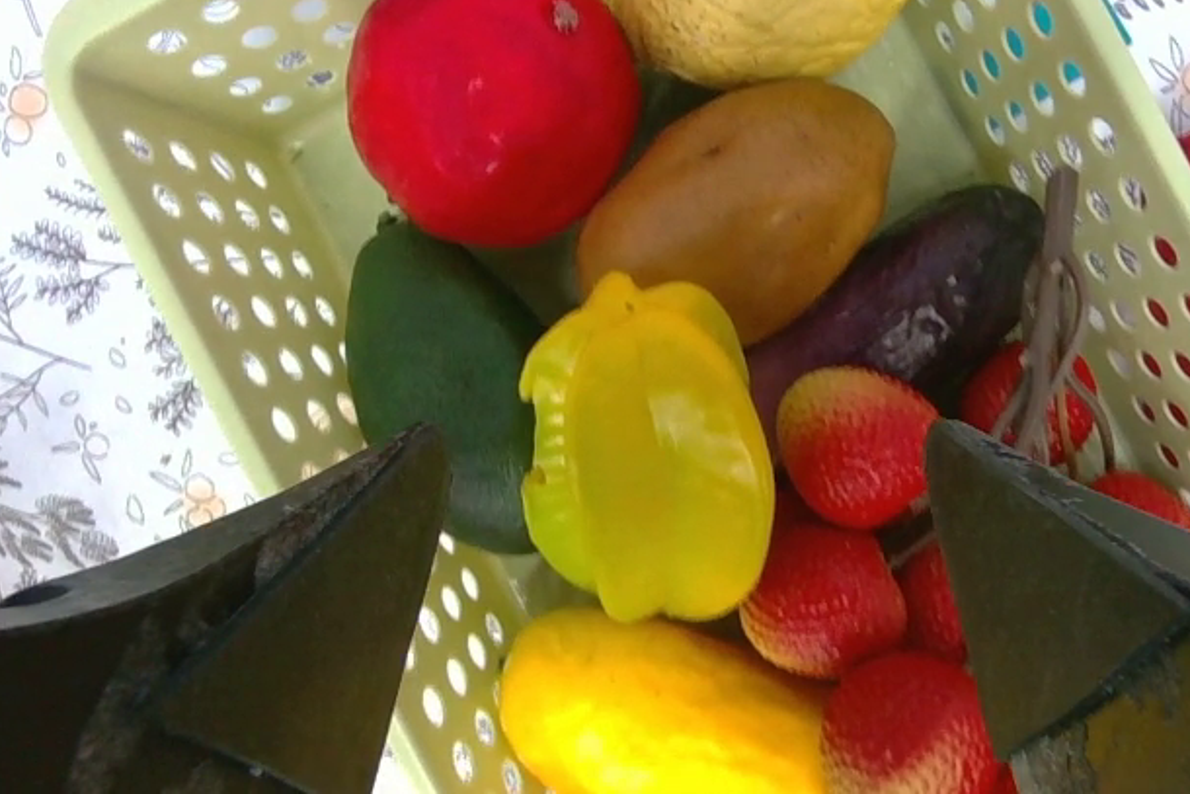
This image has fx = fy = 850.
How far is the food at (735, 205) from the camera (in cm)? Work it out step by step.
Actual size ≈ 5.4 cm
Edge pixels: (660, 137), (825, 287)
Size in pixels = √((825 − 660)² + (287 − 137)²) = 223 px
Distance = focal length × actual size ÷ size in pixels = 850 × 5.4 ÷ 223 = 20.6 cm
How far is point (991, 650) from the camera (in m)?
0.117
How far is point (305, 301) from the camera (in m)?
0.233
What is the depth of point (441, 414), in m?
0.208
